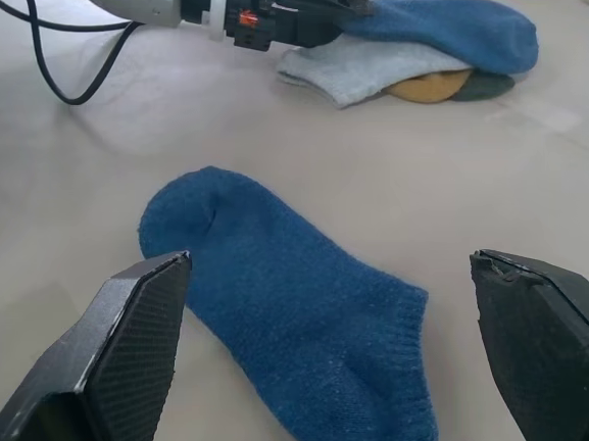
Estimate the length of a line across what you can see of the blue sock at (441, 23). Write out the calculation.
Physical size ≈ 13.8 cm
Opposite edges: (373, 5), (537, 49)
Size in pixels = √((537 - 373)² + (49 - 5)²) = 170 px
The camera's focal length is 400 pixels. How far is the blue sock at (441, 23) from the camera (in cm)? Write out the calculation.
Distance = focal length · physical size / size in pixels = 400 · 13.8 / 170 = 32.5 cm
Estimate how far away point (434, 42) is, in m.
0.316
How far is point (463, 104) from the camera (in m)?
0.315
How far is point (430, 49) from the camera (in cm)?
32.1
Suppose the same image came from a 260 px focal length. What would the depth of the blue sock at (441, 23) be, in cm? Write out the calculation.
Distance = focal length · physical size / size in pixels = 260 · 13.8 / 170 = 21.1 cm
